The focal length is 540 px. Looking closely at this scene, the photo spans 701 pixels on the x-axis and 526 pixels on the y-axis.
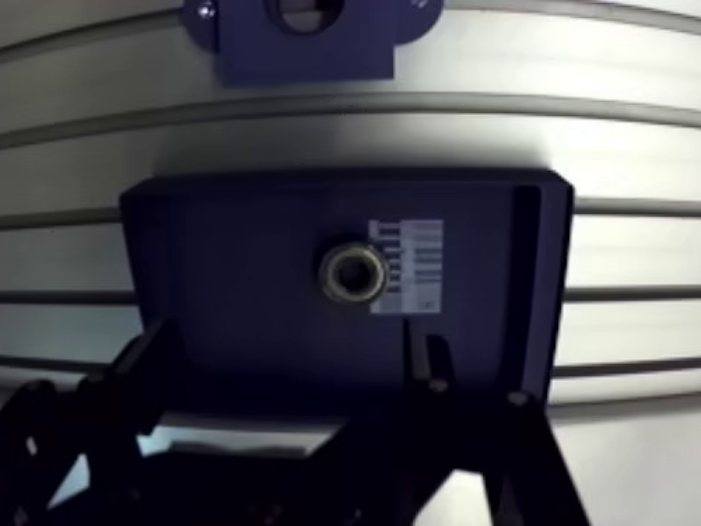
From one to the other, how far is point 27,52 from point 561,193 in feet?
0.954

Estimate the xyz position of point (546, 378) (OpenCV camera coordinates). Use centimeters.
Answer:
(10.0, 5.9, 25.9)

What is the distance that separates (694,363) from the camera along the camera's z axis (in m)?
0.284

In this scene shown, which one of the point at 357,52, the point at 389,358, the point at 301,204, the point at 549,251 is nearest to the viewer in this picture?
the point at 357,52

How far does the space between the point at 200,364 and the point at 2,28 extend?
0.755ft

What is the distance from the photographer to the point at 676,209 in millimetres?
252

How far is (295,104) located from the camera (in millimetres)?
250

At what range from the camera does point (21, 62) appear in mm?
243

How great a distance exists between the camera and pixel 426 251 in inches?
10.32

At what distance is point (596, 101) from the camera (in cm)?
23.5

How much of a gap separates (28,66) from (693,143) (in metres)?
0.361

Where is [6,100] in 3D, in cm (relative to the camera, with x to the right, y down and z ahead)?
(-19.9, -9.4, 25.1)

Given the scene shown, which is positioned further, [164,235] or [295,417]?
[295,417]

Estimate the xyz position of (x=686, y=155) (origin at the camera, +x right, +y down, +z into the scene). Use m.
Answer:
(0.175, -0.058, 0.237)

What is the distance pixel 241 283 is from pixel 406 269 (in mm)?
86

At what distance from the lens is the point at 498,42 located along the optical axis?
22.7 cm

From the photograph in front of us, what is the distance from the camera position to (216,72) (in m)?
0.242

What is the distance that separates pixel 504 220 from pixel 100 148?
213mm

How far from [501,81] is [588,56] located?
0.046 meters

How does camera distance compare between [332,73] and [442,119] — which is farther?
[442,119]

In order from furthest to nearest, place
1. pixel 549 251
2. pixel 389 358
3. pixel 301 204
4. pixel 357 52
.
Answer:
pixel 389 358 > pixel 301 204 > pixel 549 251 > pixel 357 52

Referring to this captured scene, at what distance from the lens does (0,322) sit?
1.013 ft

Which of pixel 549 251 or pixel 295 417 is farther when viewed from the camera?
pixel 295 417
